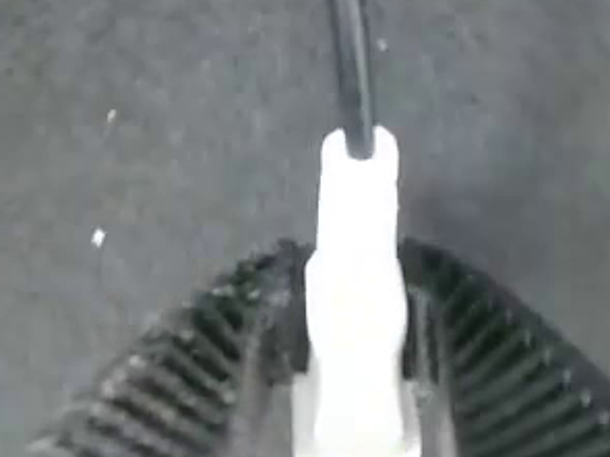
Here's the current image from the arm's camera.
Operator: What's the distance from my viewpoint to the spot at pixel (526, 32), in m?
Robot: 0.124 m
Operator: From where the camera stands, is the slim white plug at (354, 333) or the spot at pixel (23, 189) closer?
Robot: the slim white plug at (354, 333)
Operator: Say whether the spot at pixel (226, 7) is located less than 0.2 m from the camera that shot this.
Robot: yep
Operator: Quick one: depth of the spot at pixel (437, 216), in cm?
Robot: 14.2 cm
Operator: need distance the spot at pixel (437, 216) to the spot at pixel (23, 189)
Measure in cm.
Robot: 6.3 cm
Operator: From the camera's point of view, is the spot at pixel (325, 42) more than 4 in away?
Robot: yep
